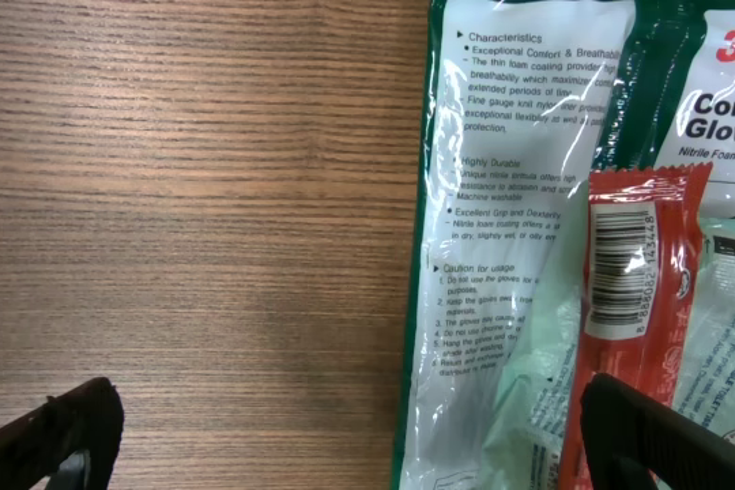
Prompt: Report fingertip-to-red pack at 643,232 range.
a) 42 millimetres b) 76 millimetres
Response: b

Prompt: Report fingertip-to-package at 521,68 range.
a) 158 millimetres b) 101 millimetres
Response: b

